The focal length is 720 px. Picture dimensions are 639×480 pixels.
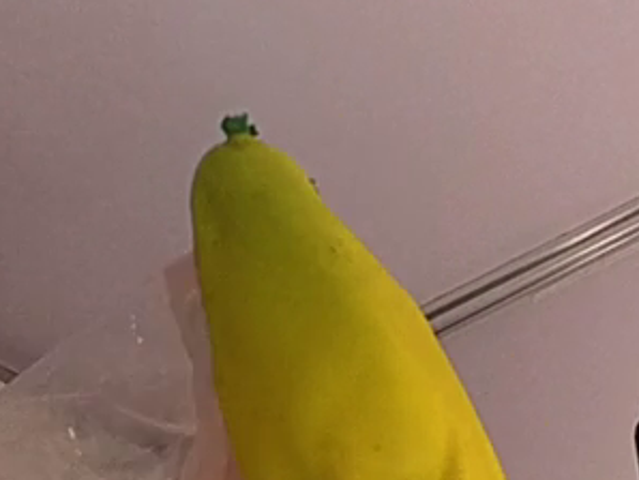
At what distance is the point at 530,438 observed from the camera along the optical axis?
0.676 metres

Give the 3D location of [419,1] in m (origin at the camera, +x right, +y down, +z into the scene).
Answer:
(0.063, -0.159, 0.461)

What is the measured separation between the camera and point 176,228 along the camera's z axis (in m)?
0.555

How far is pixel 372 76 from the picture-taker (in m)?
0.501

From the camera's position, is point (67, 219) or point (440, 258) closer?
point (67, 219)

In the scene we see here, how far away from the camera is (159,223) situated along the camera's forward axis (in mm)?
545

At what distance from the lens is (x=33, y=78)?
0.413m

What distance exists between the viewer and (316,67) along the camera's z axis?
48.2cm

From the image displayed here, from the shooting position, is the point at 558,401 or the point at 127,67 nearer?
the point at 127,67

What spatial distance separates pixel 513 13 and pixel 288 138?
0.608 feet

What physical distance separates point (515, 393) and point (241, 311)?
26.07 inches

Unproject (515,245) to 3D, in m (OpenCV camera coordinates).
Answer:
(0.204, 0.005, 0.738)

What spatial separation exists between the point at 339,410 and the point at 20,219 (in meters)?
0.464

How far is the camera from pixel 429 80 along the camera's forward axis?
52.2 centimetres

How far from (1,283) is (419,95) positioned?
35.0cm

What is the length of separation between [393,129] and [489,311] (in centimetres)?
29.5

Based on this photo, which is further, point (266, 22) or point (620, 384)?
point (620, 384)

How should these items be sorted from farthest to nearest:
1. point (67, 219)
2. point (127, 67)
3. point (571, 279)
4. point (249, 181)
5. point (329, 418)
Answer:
point (571, 279) → point (67, 219) → point (127, 67) → point (249, 181) → point (329, 418)

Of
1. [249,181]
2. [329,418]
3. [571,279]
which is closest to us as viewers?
[329,418]

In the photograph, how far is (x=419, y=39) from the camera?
1.601 ft

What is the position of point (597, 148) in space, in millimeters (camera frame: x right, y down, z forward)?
(262, -90, 652)

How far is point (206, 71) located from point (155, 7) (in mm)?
61

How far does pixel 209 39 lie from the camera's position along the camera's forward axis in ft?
1.432
